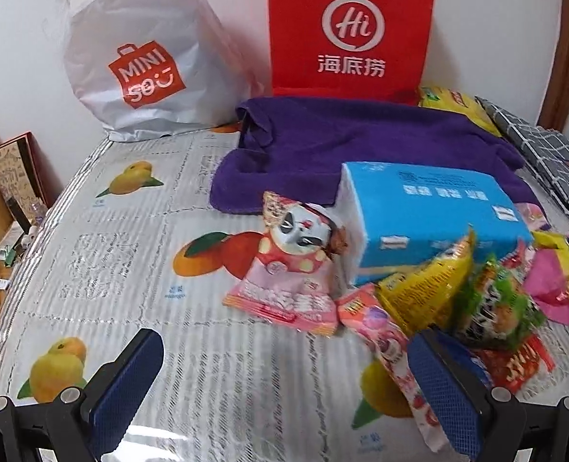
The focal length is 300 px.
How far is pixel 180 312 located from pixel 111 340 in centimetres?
5.9

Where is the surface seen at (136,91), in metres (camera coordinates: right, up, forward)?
(-0.199, 0.192, 0.332)

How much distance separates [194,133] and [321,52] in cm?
21.1

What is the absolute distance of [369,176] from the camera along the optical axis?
21.1cm

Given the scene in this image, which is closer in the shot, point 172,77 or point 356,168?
point 356,168

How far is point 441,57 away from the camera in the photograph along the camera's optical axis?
0.445m

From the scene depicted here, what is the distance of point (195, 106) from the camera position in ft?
1.200

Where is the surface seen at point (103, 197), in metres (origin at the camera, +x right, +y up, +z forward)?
(-0.211, 0.042, 0.298)

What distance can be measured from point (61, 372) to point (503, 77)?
2.776 feet

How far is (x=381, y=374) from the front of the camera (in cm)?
16.3

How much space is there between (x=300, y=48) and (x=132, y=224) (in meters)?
0.309

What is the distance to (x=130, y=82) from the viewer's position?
32.6 cm

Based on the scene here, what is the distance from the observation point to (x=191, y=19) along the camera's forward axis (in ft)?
0.911

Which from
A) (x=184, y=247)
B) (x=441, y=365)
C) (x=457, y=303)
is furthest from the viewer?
(x=184, y=247)

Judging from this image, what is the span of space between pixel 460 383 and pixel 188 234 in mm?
234

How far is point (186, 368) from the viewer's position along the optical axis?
6.63 inches

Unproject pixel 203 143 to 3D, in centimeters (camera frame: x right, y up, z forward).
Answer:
(-10.6, 11.6, 36.7)

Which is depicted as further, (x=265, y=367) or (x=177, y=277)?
(x=177, y=277)

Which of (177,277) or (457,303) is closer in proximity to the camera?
(457,303)

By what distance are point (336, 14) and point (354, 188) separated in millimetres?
280

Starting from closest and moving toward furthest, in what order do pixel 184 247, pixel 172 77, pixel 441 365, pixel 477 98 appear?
pixel 441 365, pixel 184 247, pixel 172 77, pixel 477 98

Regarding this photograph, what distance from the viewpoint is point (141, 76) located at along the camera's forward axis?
324 mm

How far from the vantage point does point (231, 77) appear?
364 millimetres
